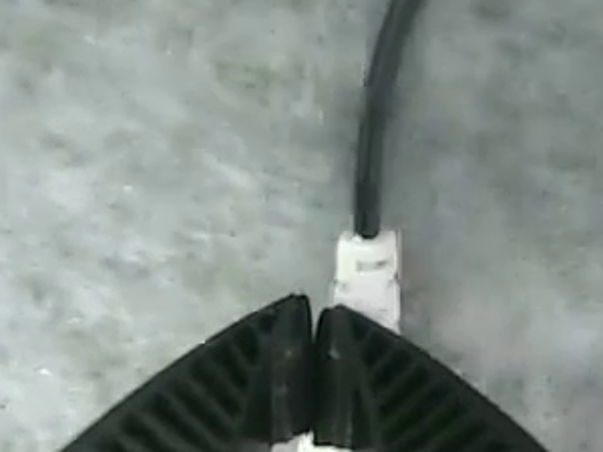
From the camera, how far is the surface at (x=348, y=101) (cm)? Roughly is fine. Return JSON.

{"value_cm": 12}

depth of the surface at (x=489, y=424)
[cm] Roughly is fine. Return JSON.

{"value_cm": 10}

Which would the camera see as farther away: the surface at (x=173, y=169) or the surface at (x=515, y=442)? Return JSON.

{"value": "surface at (x=173, y=169)"}

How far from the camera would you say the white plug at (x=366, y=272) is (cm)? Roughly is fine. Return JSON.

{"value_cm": 13}

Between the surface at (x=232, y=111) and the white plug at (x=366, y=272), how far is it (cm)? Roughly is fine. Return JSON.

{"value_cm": 3}

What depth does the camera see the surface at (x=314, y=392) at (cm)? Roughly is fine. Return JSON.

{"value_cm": 12}

